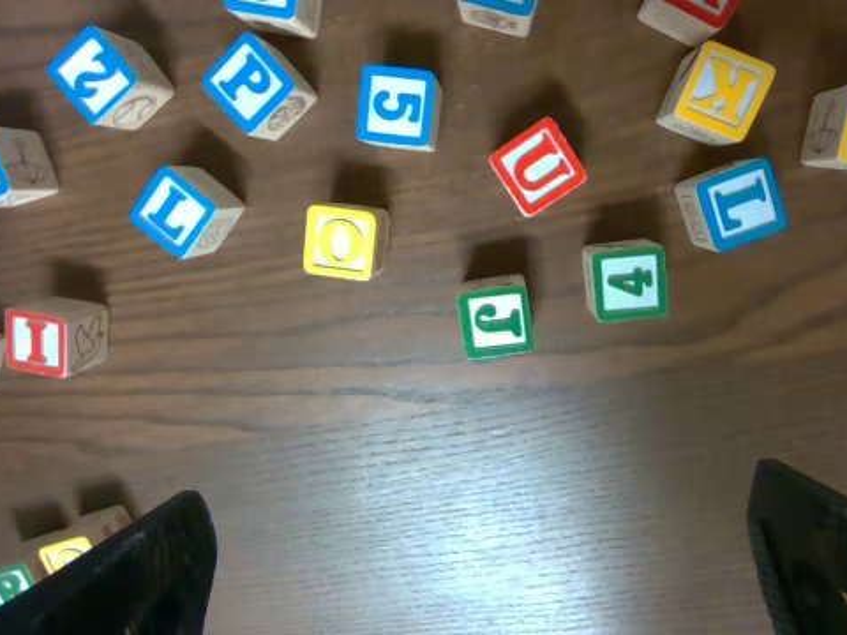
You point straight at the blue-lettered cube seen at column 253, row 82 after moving 87 millimeters left and 61 millimeters up.
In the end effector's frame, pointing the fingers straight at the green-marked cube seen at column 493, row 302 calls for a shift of 13 millimeters right and 27 millimeters down.
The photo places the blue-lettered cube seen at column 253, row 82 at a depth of 235 millimeters.
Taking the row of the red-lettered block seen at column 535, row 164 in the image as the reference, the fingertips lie below it.
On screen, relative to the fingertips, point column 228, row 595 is lower.
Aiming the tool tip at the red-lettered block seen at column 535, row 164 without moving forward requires 29 millimeters right and 30 millimeters up.
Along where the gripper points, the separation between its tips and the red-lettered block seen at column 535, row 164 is 167 millimeters.
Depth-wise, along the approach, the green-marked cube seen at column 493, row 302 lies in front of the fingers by 155 millimeters.
